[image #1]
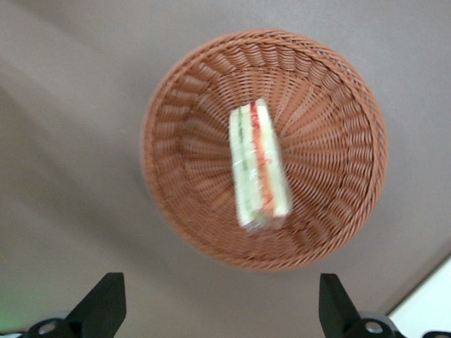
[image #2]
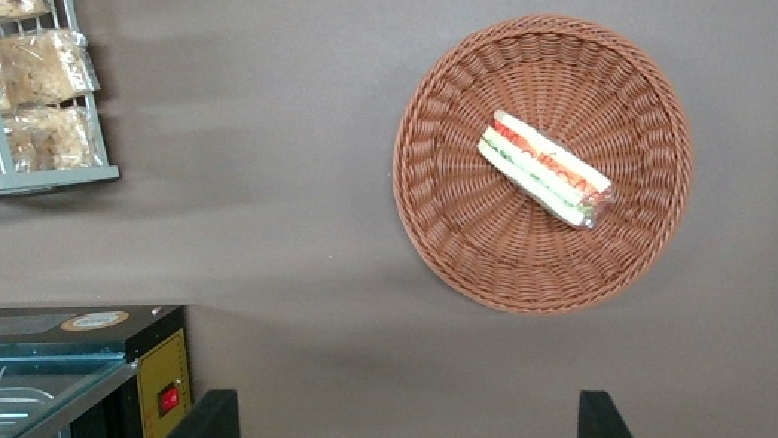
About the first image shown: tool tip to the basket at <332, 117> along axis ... 0.264 m
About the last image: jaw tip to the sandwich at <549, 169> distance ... 0.387 m
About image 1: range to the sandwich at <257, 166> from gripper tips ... 0.201 m
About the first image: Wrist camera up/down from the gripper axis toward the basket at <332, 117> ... Up
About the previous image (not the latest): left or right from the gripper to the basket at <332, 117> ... Right
